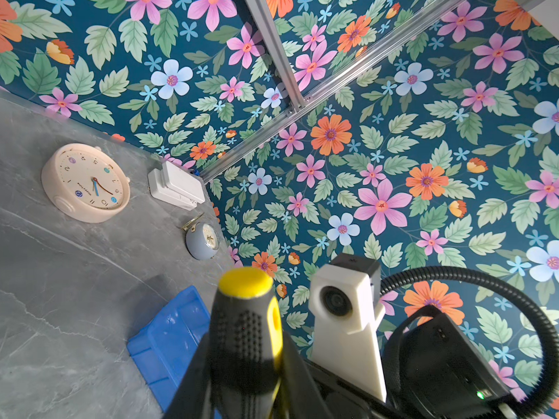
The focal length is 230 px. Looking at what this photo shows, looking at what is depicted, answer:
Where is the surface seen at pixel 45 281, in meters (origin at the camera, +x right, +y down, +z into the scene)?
(-0.299, 0.087, 0.262)

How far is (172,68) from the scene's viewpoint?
0.455m

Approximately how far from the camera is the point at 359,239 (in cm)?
69.3

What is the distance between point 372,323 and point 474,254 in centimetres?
61.0

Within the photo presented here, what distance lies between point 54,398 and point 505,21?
107.6 centimetres

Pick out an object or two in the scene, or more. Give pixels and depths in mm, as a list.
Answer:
- bin (173,333): 400 mm

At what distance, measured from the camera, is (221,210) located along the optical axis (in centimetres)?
81.4

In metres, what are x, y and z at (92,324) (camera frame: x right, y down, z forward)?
(-0.257, 0.147, 0.289)

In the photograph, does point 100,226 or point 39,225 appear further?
point 100,226

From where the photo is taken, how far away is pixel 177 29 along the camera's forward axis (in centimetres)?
40.3

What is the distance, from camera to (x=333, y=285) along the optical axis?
0.158m

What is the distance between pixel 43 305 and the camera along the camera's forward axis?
250 millimetres

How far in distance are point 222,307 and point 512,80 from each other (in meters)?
0.849

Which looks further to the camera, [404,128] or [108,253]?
[404,128]

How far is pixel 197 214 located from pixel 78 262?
358mm

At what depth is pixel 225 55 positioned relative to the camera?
19.34 inches

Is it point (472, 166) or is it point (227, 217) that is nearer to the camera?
point (472, 166)

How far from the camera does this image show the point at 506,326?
23.48 inches
